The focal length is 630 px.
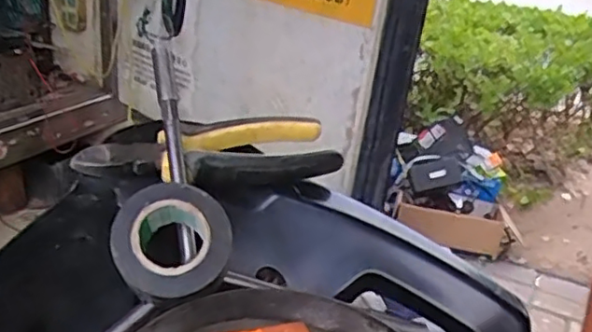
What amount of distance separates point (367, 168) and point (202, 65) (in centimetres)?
50.2

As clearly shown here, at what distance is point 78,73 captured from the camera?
6.584 feet

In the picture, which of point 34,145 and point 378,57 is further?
point 34,145

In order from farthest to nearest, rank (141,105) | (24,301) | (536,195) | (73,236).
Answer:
(536,195)
(141,105)
(73,236)
(24,301)

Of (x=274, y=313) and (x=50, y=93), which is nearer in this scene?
(x=274, y=313)

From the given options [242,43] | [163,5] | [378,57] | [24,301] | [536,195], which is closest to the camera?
[24,301]

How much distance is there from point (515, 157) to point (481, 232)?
0.722 m

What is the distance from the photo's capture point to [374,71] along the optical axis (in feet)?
3.977

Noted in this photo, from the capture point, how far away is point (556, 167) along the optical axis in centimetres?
255.2

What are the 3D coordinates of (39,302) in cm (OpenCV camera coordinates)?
(-11.8, 6.3, 27.7)

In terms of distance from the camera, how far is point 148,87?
5.839 feet

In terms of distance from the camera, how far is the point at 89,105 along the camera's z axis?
191.8cm

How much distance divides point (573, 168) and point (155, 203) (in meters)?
2.586

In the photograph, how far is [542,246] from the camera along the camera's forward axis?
6.799 feet

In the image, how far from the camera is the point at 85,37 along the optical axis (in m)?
1.963

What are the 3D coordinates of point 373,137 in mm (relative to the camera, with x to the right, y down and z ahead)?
(151, -55, 1266)

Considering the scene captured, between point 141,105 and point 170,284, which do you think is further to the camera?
point 141,105

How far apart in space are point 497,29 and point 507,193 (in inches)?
32.28

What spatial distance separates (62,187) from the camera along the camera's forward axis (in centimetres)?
192.2

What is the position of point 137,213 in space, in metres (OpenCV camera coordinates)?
(-0.075, 0.022, 0.292)

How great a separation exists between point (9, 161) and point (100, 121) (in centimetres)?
36.4

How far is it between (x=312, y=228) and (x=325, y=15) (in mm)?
906

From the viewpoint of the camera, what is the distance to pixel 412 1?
1.174 m
